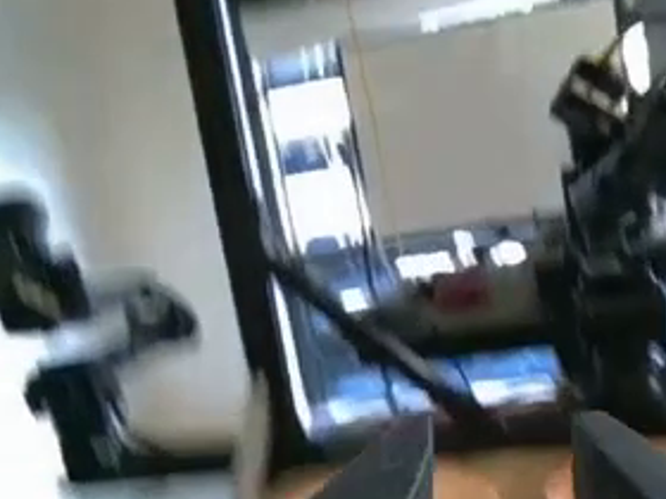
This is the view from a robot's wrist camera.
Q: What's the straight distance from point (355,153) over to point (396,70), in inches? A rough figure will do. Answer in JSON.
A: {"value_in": 17}
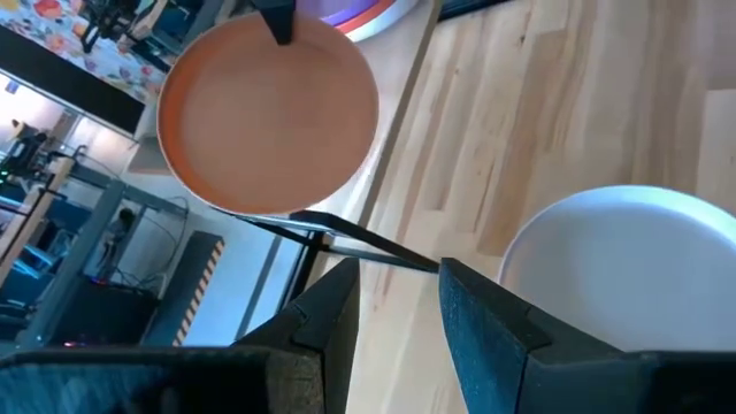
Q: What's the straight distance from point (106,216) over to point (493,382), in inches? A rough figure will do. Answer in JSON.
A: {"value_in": 129}
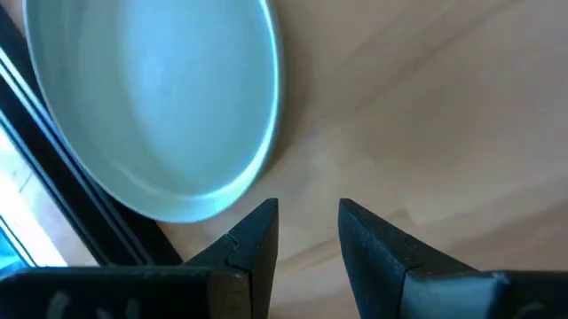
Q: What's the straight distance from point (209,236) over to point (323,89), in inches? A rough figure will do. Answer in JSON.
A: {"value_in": 5}
